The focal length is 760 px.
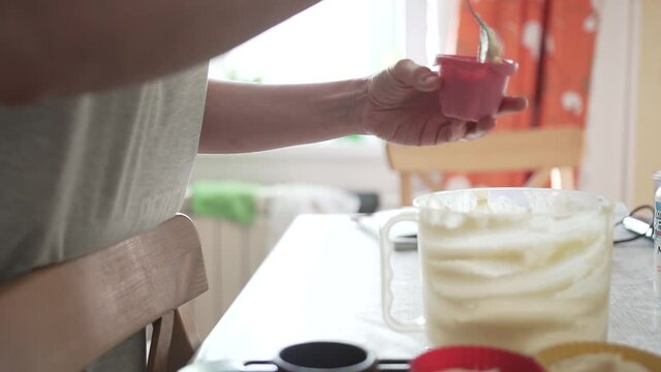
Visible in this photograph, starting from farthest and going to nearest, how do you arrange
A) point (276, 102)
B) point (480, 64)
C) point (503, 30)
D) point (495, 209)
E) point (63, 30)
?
point (503, 30)
point (276, 102)
point (480, 64)
point (495, 209)
point (63, 30)

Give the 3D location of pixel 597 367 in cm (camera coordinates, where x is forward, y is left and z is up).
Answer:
(48, -17, -12)

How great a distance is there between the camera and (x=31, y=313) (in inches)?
21.9

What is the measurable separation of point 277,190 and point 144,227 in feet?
4.91

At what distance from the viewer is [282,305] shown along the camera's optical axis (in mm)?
779

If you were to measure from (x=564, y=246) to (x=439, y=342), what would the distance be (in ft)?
0.39

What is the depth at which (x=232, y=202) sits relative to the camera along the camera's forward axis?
225 cm

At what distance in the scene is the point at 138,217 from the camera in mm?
728

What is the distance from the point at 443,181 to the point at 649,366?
1.72m

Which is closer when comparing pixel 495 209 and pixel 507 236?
pixel 507 236

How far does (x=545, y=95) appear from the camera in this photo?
6.82 ft

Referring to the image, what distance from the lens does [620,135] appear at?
2133 millimetres

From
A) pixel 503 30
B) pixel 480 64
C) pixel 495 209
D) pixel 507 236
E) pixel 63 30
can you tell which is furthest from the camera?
pixel 503 30

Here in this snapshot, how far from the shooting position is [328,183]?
94.3 inches

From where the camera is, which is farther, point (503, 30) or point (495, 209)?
point (503, 30)

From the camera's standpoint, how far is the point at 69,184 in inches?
24.0

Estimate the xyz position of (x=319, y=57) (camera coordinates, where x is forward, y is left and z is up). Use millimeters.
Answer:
(2408, 34, 406)

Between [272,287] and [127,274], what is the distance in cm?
20

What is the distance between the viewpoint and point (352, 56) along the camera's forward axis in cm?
241

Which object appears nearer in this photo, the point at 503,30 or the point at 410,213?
the point at 410,213

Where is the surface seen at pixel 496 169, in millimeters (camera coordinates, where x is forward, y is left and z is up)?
(1761, -383, 37)

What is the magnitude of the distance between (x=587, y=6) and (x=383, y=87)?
4.27 feet

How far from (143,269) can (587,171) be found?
1.71 m
